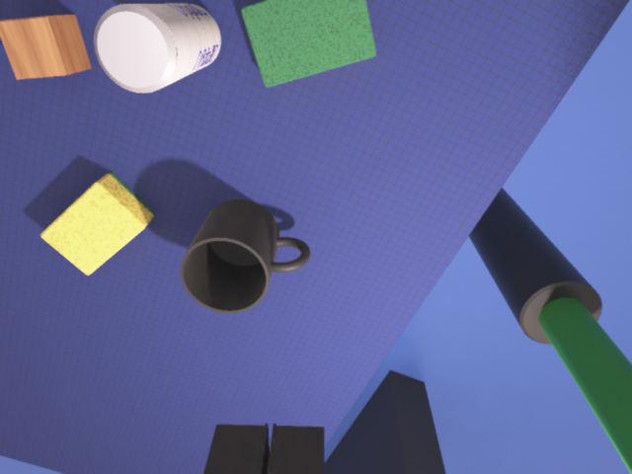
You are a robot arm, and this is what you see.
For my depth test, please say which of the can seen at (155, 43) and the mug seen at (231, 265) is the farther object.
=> the mug
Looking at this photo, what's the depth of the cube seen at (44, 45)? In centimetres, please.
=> 36.6cm
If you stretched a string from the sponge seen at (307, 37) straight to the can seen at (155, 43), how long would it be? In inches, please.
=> 5.5in
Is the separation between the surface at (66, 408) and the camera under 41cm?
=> no
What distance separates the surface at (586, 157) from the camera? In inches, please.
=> 47.7in
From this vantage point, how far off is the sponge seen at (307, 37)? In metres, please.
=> 0.373m
